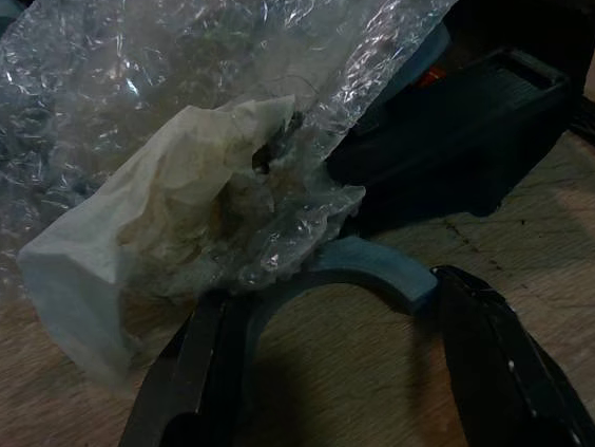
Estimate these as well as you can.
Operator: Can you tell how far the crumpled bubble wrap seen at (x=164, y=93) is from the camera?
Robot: around 9.7 centimeters
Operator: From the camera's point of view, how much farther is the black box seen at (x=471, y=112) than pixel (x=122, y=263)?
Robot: around 2.6 centimeters
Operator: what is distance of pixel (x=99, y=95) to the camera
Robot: around 9.8 centimeters
